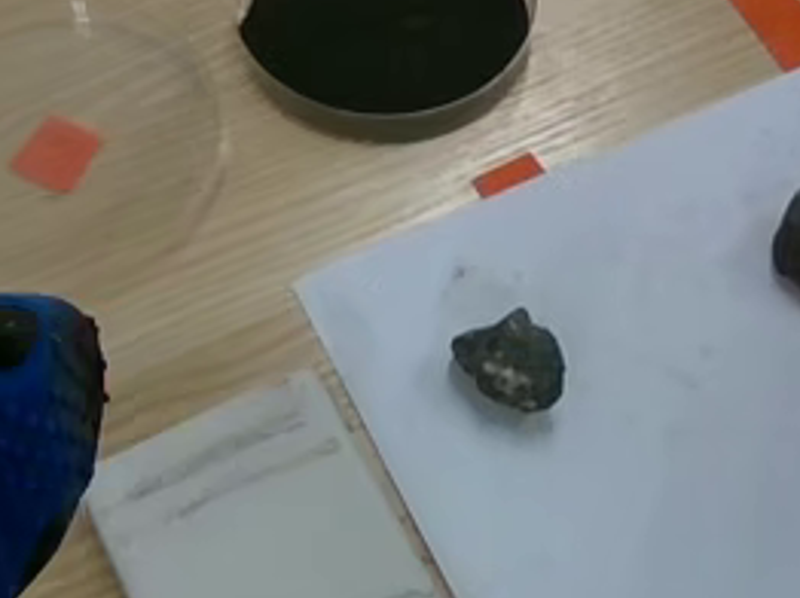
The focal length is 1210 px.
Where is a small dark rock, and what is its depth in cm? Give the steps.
Pixel: (514, 358)
Edge pixels: (484, 331), (555, 402)
Size in the image = sqrt((555 - 484)^2 + (402 - 331)^2) = 100 px
Real size ≈ 2.5 cm
Depth = focal length * real size / size in the image = 1210 * 2.5 / 100 = 30.2 cm
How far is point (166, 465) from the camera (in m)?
0.28
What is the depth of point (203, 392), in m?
0.30
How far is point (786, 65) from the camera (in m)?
0.36
